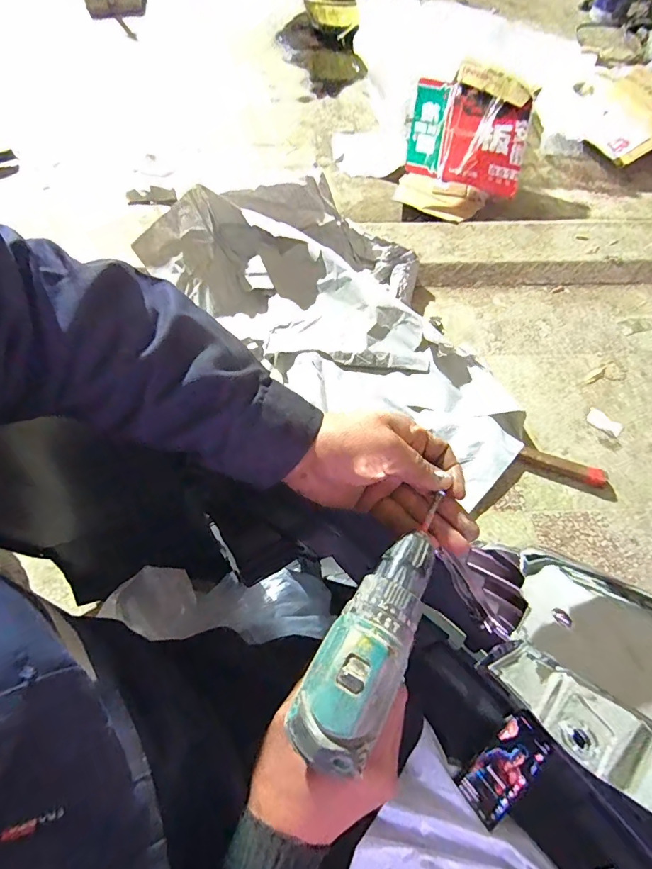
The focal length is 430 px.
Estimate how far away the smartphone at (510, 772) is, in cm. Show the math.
Edges: (541, 728), (472, 809)
Actual span parallel to the image plane: about 16.1 cm
Span in the image = sqrt((541 - 472)^2 + (809 - 728)^2) = 106 px
Distance from the camera = focal length * actual span / span in the image = 430 * 16.1 / 106 = 65.3 cm
